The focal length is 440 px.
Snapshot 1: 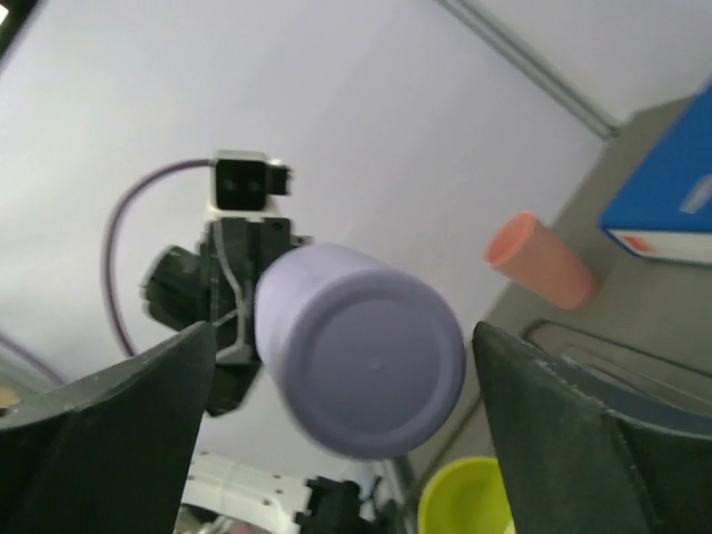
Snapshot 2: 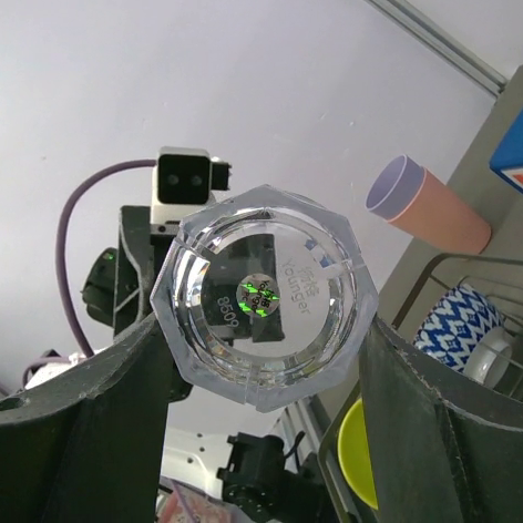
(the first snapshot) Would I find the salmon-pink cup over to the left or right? right
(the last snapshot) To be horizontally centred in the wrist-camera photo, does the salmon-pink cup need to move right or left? left
